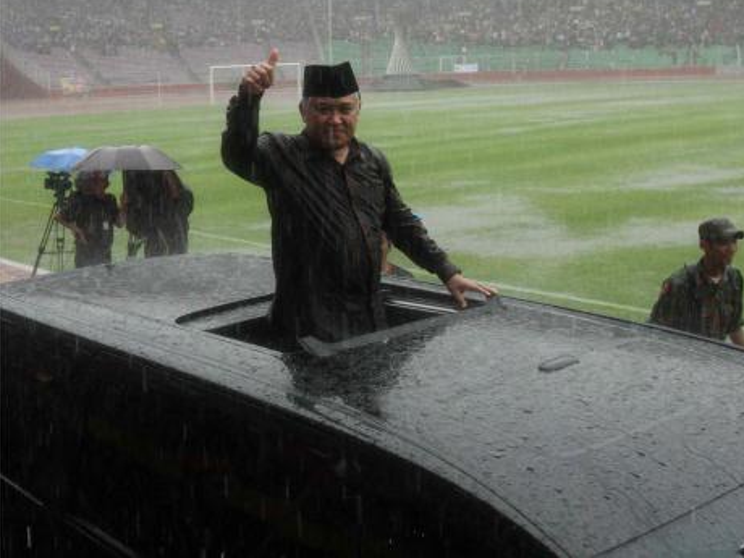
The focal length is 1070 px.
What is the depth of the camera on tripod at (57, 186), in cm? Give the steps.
Opposite edges: (43, 185), (72, 185)
True size ≈ 23.2 cm
Size in pixels = 72 − 43 = 29 px
Distance = focal length × true size ÷ size in pixels = 1070 × 23.2 ÷ 29 = 856.0 cm
